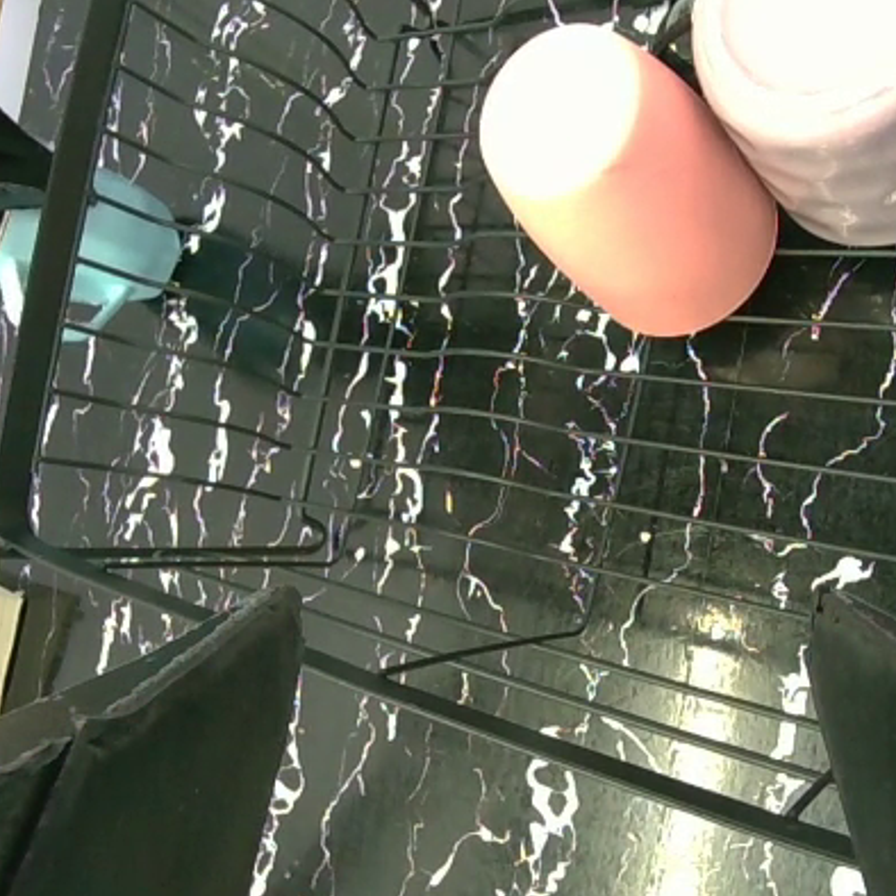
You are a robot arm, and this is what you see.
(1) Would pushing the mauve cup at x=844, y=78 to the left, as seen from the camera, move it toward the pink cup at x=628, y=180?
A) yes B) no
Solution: A) yes
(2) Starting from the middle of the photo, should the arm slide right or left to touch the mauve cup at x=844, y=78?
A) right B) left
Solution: A) right
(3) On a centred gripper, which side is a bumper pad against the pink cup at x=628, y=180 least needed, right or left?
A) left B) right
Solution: A) left
